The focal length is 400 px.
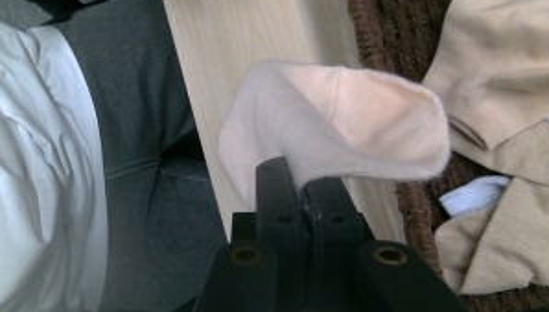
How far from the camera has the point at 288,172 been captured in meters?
0.118

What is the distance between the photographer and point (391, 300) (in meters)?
0.063

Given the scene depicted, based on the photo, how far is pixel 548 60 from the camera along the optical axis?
247 mm

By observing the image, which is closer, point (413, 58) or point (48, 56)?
point (413, 58)

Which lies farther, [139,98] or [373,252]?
[139,98]

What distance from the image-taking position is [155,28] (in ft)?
1.403

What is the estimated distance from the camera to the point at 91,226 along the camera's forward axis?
1.410 ft

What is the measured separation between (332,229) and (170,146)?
43.1 centimetres

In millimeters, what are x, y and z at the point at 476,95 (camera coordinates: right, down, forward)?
(136, -41, 276)

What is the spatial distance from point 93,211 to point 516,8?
41.7cm

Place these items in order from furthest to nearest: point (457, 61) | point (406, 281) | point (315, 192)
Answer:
1. point (457, 61)
2. point (315, 192)
3. point (406, 281)

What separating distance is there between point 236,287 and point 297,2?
1.002 feet

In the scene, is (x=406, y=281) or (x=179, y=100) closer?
(x=406, y=281)

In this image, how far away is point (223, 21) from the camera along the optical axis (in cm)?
34.5

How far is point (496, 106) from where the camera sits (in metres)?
0.279

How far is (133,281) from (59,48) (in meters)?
0.273

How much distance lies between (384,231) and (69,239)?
0.326 metres

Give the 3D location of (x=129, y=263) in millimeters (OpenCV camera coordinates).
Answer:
(-164, 121, 443)

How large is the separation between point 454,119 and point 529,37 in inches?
2.56

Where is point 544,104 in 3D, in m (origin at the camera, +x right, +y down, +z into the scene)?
(0.177, -0.034, 0.271)

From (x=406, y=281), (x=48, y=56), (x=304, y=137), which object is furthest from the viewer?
(x=48, y=56)

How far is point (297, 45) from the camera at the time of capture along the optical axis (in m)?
0.331

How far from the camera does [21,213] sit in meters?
0.349
